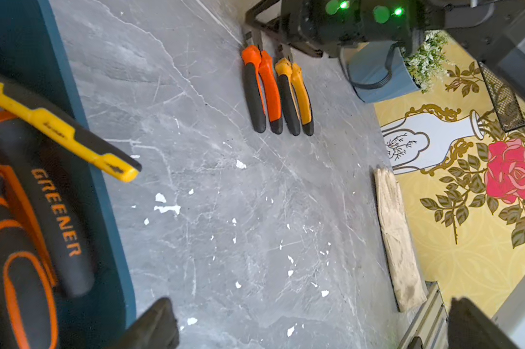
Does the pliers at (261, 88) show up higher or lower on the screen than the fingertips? higher
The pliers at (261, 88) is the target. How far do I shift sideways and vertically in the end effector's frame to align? left: 0.060 m / down: 0.060 m
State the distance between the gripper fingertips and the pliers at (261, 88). roughly 0.349 m
